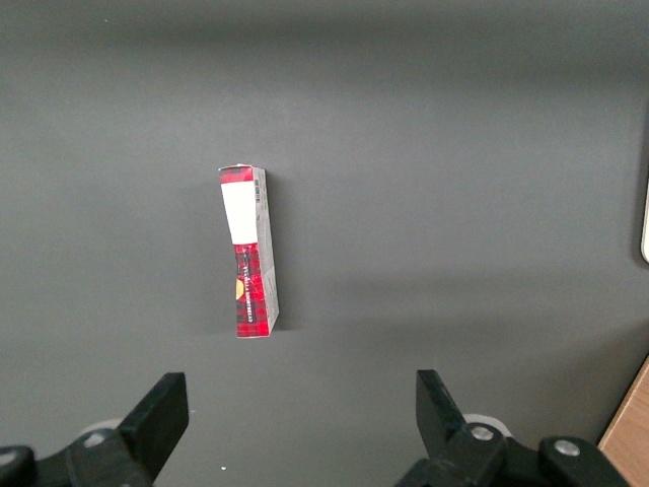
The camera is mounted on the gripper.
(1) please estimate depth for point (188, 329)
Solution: 21.8 inches
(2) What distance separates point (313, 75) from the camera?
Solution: 19.4 inches
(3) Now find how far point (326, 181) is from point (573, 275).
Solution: 14.4 inches
